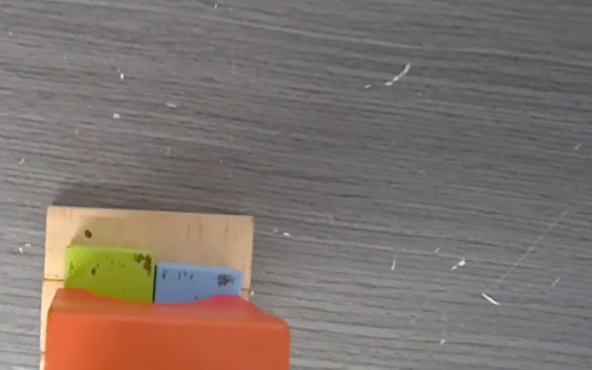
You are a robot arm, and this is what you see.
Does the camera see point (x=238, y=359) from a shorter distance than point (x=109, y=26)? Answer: Yep
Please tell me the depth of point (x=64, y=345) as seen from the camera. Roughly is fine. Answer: 110 millimetres
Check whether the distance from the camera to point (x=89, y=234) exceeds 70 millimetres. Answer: Yep
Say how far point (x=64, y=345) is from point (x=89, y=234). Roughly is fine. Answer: 63 millimetres
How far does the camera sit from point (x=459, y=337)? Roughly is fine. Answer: 227 millimetres
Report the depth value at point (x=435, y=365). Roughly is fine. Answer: 224 millimetres
